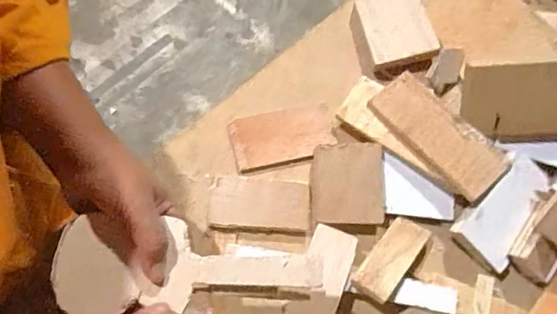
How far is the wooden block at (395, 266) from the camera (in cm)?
42.0
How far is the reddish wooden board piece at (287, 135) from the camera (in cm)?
46.6
